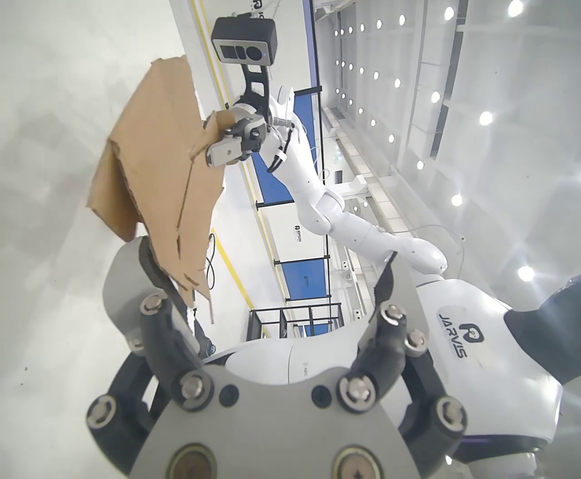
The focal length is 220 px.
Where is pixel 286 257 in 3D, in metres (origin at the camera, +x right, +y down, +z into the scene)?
(0.175, 0.283, 4.382)

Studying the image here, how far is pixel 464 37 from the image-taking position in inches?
120.73

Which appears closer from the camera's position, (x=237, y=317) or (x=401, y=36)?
(x=237, y=317)

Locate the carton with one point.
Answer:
(164, 159)

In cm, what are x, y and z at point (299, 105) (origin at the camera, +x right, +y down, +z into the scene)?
(27.3, -168.8, 260.4)

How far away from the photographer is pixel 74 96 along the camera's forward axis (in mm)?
214

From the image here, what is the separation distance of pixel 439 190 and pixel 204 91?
4650 mm

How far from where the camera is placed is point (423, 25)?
368.7cm

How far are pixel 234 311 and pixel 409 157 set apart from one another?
5222 millimetres

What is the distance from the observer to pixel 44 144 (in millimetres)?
184

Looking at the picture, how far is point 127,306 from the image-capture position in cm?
7.6

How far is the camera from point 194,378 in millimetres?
59

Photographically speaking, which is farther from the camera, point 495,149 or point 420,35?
point 420,35

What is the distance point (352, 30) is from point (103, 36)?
7.761 metres

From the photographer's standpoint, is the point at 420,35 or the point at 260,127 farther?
the point at 420,35

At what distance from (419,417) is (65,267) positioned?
28.1 centimetres

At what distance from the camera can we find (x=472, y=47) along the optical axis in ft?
9.846

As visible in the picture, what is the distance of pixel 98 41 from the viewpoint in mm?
244
